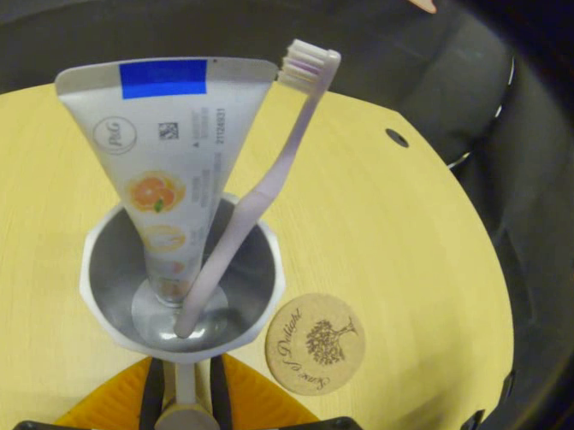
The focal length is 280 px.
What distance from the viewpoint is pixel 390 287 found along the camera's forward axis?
0.922 feet

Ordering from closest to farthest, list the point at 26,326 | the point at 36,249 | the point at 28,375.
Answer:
1. the point at 28,375
2. the point at 26,326
3. the point at 36,249

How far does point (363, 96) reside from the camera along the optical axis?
573 mm

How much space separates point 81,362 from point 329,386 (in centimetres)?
19.9

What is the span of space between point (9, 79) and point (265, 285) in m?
0.594

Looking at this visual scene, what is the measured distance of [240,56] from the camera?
0.413 metres

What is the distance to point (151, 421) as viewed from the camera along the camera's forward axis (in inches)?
2.61

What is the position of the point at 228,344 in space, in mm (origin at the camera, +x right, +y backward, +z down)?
(-20, -95, 57)

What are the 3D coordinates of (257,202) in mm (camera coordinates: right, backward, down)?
(-10, -98, -5)

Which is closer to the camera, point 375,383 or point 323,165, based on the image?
point 375,383

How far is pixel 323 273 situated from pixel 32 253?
26.3cm

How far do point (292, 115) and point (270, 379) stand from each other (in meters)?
0.403

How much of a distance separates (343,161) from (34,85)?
56.1 centimetres

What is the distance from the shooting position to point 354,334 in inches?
8.92

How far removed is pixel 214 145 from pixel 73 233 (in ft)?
0.648

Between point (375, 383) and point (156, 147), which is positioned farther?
point (375, 383)

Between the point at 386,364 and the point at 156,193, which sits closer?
the point at 156,193

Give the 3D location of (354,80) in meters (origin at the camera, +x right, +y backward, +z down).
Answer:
(0.175, -0.520, -0.323)

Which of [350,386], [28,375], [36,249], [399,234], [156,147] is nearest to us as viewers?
[156,147]

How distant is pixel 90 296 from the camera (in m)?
0.074

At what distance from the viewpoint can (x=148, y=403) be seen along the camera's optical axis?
78 millimetres

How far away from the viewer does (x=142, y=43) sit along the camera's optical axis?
0.329 m

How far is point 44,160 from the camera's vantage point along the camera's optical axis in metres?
0.209
